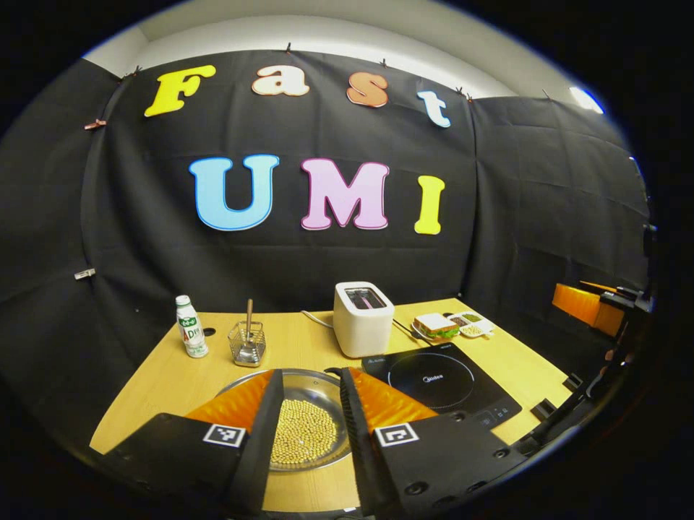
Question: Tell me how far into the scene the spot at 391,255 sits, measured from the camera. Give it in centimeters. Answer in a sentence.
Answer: It's 99.9 cm away.

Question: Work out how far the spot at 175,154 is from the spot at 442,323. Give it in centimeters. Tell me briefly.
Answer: 117.2 cm or so.

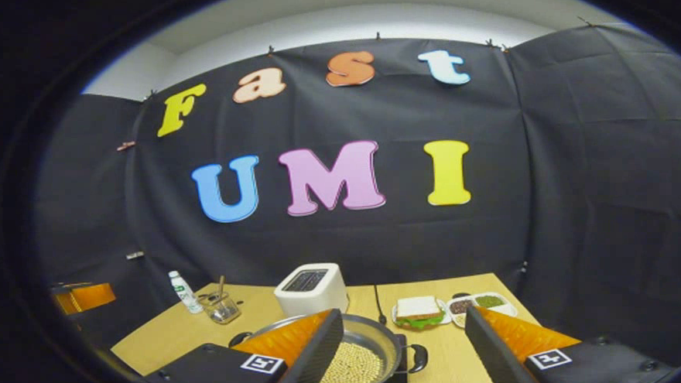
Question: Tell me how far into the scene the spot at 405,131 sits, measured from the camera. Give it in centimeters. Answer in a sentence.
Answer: It's 78.7 cm away.

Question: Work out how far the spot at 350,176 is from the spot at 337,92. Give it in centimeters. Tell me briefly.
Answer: 38.4 cm or so.

